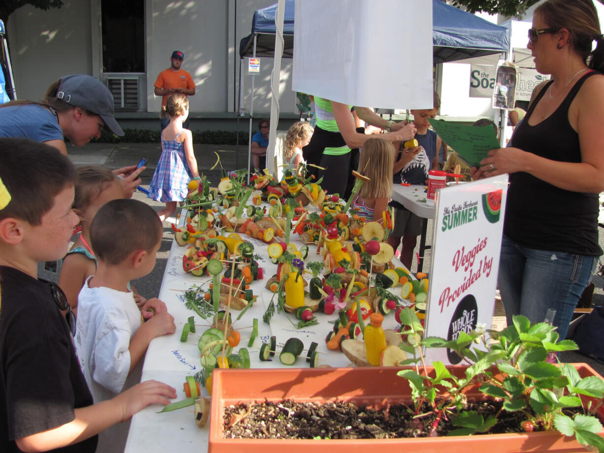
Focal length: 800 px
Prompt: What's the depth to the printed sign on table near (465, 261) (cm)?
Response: 224.5

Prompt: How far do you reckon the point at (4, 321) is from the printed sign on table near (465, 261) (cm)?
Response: 123.1

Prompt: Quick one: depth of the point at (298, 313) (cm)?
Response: 264.6

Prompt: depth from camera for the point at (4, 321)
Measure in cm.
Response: 197.8

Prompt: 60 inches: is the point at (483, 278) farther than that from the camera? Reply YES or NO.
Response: YES

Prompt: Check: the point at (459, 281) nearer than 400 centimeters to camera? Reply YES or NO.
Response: YES

